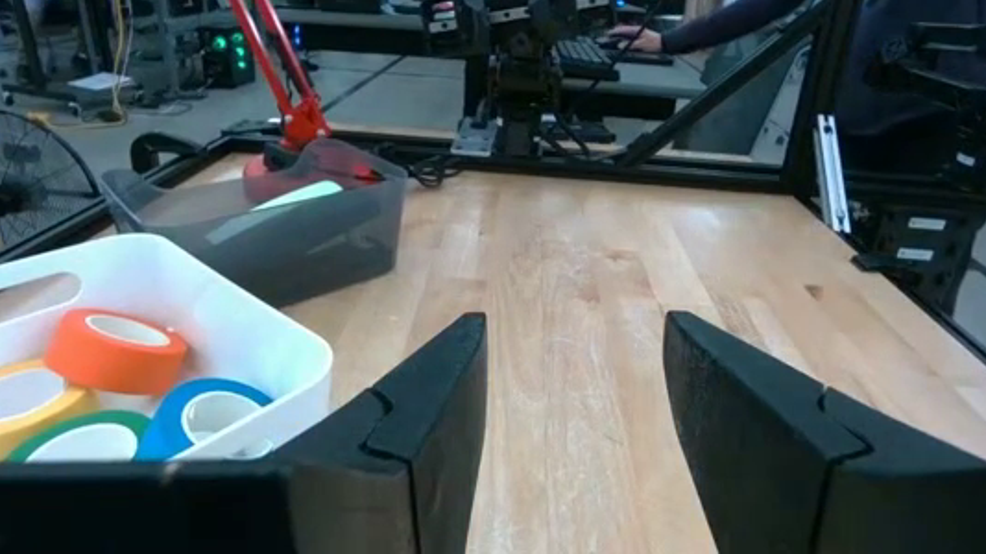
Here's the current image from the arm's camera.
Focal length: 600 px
The sideways correction needed to align the end effector with the orange tape roll located at (113, 351) is 217 mm to the left.
The orange tape roll located at (113, 351) sits 301 mm from the camera.
